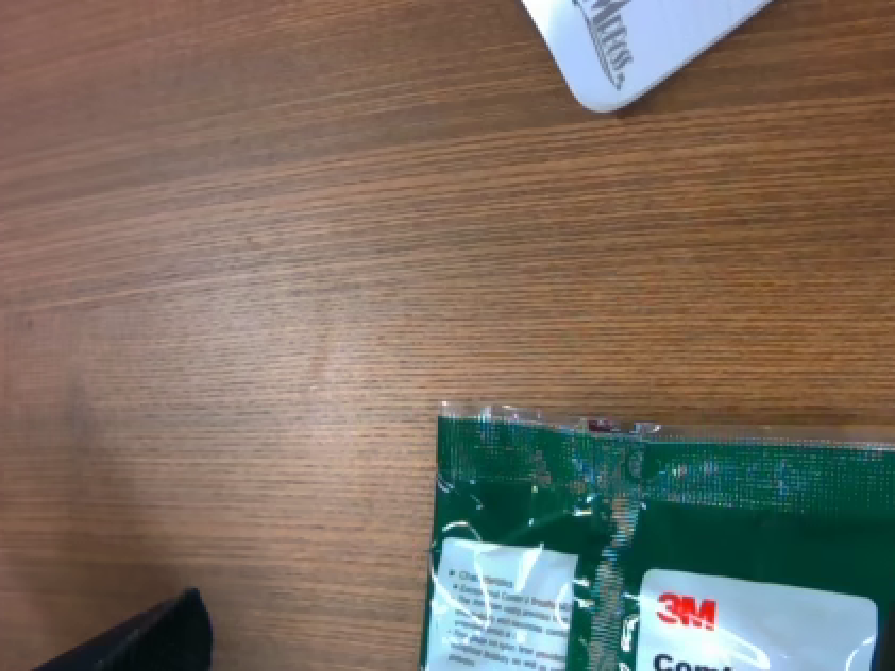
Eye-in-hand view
Query: Need depth of the packet @ (664, 591) from the camera. (in inches) Number only.
Result: 7.6
Query: Does the end effector need a leftward or rightward shift to align with the packet @ (664, 591)?
Result: right
